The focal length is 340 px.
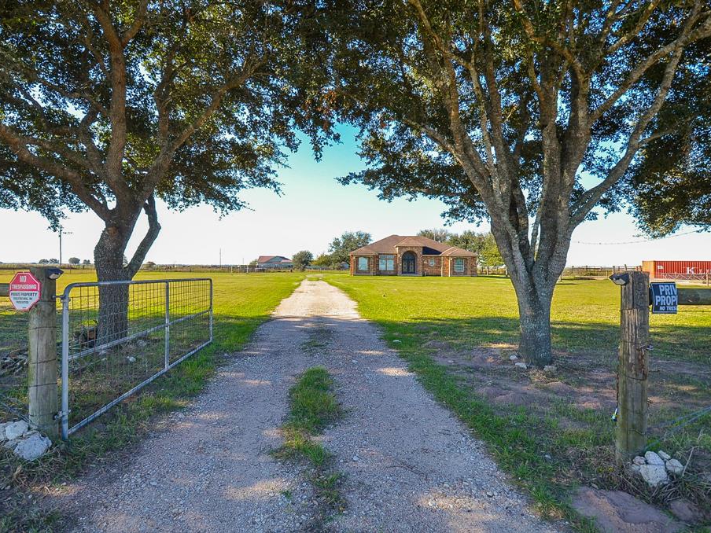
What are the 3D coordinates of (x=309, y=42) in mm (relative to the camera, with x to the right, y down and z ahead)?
(-924, -4437, 6692)

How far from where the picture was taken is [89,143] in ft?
21.4

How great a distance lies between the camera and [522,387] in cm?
503

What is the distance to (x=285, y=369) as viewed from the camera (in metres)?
5.82

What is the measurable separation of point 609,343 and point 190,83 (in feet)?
37.9

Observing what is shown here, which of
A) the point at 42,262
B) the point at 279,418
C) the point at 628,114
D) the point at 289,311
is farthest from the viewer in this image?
the point at 42,262

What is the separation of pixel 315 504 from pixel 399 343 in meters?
5.48

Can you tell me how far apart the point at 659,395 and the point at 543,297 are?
6.42 ft

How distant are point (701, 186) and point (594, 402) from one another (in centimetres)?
728

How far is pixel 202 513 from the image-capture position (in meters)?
2.34

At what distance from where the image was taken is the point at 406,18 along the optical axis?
613 cm

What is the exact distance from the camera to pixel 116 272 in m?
6.76

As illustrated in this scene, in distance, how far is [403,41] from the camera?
22.0ft

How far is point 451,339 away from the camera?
8287 mm

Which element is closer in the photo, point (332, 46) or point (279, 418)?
point (279, 418)

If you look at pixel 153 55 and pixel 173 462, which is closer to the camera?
pixel 173 462

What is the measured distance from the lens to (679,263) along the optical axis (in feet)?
164

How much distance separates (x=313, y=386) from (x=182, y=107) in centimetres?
819

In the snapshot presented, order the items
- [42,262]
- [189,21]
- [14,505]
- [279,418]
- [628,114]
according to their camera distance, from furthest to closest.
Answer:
[42,262] → [628,114] → [189,21] → [279,418] → [14,505]

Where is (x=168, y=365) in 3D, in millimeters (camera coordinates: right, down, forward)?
(-3106, 1641, 5512)

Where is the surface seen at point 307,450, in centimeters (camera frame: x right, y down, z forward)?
(-45, 172, 315)

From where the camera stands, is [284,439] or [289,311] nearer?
[284,439]

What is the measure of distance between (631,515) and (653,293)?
182cm
